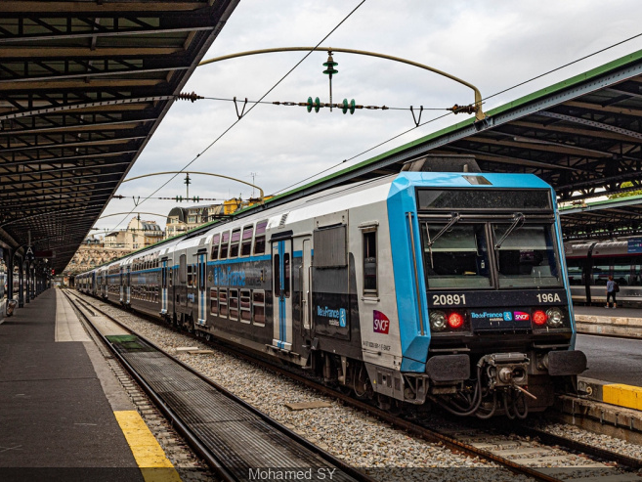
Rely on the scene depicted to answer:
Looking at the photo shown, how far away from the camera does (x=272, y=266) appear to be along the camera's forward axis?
1270cm

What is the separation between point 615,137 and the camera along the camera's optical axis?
1611cm

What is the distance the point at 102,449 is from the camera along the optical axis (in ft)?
24.6

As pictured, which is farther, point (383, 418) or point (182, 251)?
point (182, 251)

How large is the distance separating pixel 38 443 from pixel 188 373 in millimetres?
6173

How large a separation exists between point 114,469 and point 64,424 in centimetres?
237

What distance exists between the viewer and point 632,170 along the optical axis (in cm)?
1797

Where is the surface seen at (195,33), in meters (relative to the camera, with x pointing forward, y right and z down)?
(10.05, -1.84, -3.04)

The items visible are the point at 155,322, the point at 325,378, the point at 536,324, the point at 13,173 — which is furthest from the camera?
the point at 155,322

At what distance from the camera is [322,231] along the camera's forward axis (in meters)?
10.4

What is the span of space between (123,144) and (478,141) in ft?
29.4

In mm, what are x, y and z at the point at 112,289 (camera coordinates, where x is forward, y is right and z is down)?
(47189, -14431, 3390)

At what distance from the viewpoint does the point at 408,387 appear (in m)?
8.23

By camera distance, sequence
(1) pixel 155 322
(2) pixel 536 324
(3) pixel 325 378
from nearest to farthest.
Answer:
(2) pixel 536 324
(3) pixel 325 378
(1) pixel 155 322

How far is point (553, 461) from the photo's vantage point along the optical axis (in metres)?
7.29

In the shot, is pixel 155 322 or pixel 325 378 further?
pixel 155 322

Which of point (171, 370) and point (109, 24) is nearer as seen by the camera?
point (109, 24)

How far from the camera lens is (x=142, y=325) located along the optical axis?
29253 mm

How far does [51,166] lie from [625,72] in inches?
650

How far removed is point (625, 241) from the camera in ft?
103

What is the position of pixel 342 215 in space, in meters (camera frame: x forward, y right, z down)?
(9.79, 0.30, -0.36)

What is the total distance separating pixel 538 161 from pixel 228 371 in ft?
32.4

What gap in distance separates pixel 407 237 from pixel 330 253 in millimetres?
2128
